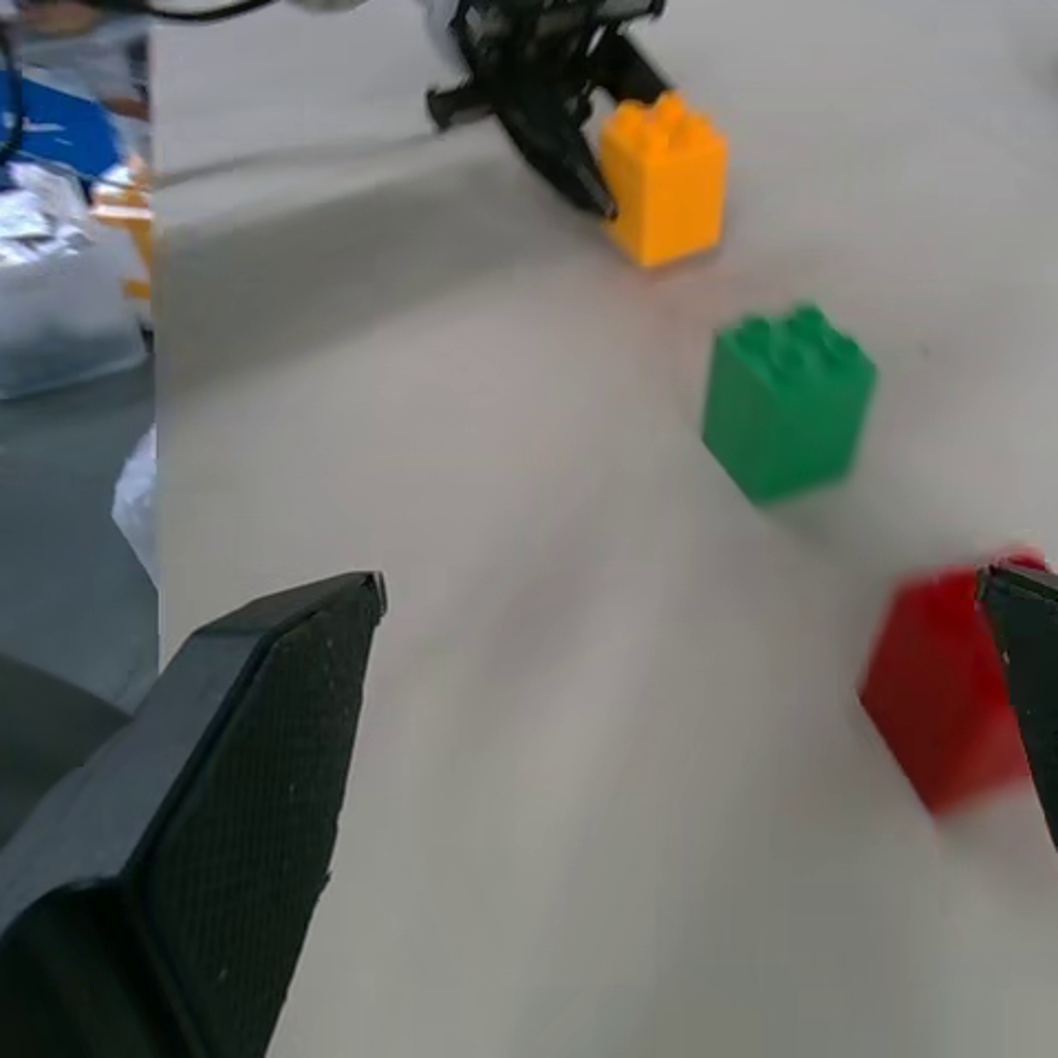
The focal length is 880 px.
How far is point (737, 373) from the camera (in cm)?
23.1
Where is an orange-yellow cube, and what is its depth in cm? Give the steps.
Position in the image: (660, 153)
Edge pixels: (656, 103), (676, 259)
Apparent size = √((676 - 656)² + (259 - 103)²) = 157 px
Actual size ≈ 5.4 cm
Depth = focal length · actual size / apparent size = 880 · 5.4 / 157 = 30.3 cm
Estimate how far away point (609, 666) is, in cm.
20.0
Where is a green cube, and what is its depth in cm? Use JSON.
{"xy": [792, 384], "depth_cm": 22.0}
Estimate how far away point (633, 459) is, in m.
0.254
